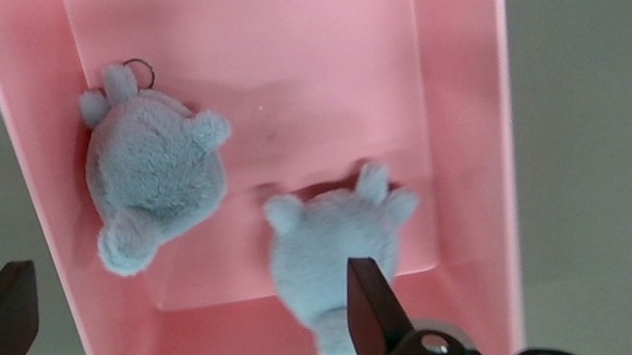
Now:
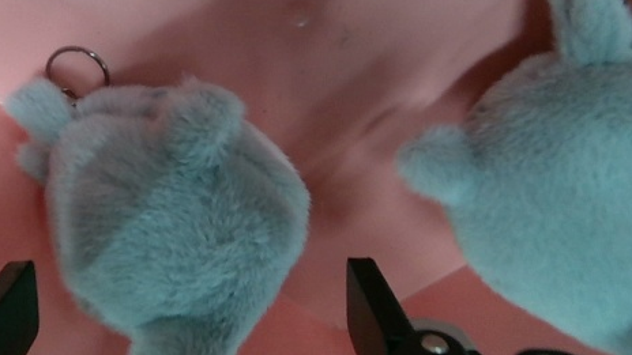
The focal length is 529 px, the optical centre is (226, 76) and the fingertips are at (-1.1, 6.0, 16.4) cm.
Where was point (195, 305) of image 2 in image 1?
[159, 208]
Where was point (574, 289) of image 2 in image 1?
[314, 285]
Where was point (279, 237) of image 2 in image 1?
[210, 199]
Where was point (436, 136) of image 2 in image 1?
[291, 199]
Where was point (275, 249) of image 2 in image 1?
[205, 204]
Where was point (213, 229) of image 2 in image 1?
[189, 178]
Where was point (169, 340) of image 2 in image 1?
[141, 217]
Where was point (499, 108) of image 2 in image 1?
[321, 200]
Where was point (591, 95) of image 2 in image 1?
[358, 210]
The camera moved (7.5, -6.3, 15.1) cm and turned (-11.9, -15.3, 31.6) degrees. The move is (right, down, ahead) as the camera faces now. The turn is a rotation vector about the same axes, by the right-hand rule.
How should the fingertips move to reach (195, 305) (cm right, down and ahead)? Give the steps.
In image 1: (159, 208)
Lens distortion: small
Corrected for the turn = (159, 208) rotated by (11.9, 15.3, -31.6) degrees = (343, 78)
Parallax in y = 78 − 305 = -227 px
Pixels from centre = 78 − 76 = 2 px
Depth = (focal length × move down − pixels from centre × move ahead) / parallax = (529 × (-6.3) − 2 × 15.1) / (-227) = (-3332.7 − 30.2) / (-227) = -3362.9 / (-227) = 14.8 cm
Right of the camera = (x − centre x) × depth / focal length = (195 − 226) × 14.8 / 529 = -0.9 cm
Down from the camera = (y − centre y) × depth / focal length = (305 − 76) × 14.8 / 529 = 6.4 cm
From the fingertips = (right, down, depth) − fingertips = (-0.9, 6.4, 14.8) − (-1.1, 6.0, 16.4) = (0.2, 0.4, -1.6) cm
Between the fingers? yes
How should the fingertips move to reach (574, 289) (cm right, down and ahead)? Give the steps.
In image 1: (314, 285)
Lens distortion: small
Corrected for the turn = (314, 285) rotated by (11.9, 15.3, -31.6) degrees = (531, 67)
Parallax in y = 67 − 289 = -222 px
Pixels from centre = 67 − 76 = -9 px
Depth = (focal length × move down − pixels from centre × move ahead) / parallax = (529 × (-6.3) − (-9) × 15.1) / (-222) = (-3332.7 − (-135.9)) / (-222) = -3196.8 / (-222) = 14.4 cm
Right of the camera ≈ 9.6 cm
Down from the camera ≈ 5.9 cm
From the fingertips = (right, down, depth) − fingertips = (9.6, 5.9, 14.4) − (-1.1, 6.0, 16.4) = (10.7, -0.1, -2.0) cm
Between the fingers? no
